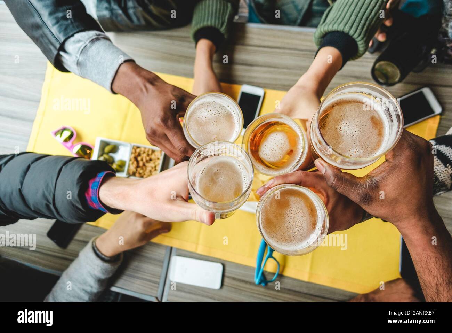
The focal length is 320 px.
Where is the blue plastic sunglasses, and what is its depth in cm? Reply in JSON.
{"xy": [260, 266], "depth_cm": 77.7}
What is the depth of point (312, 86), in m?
0.736
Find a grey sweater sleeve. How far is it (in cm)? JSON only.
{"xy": [83, 278], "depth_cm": 80.9}
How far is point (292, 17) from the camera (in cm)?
95.8
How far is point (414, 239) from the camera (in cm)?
62.4
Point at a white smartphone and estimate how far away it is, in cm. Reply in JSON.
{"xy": [195, 272], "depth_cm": 80.2}
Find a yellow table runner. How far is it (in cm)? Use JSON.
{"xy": [236, 228], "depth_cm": 80.3}
